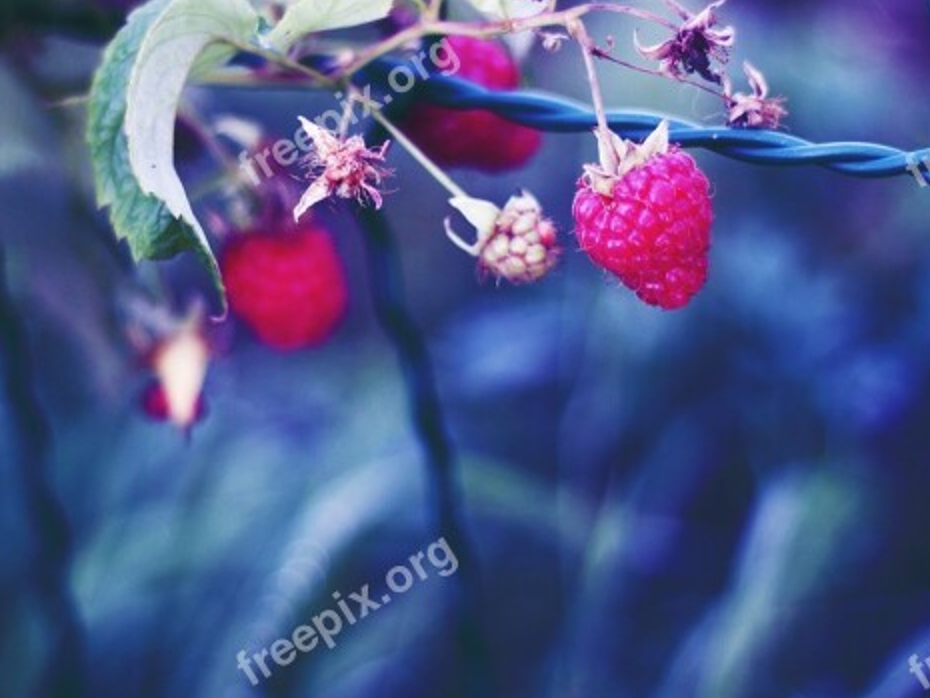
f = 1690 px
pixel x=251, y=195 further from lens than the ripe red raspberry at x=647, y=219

Yes

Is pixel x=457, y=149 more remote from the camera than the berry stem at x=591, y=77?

Yes

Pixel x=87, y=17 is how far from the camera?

From the lens, pixel x=87, y=17 is about 26.5 centimeters away.

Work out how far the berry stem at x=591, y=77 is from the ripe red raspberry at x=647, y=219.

The 3D distance between the berry stem at x=591, y=77 and the ripe red raspberry at x=647, y=219 comes to 2.0 centimeters.

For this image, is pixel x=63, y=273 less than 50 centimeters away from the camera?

Yes

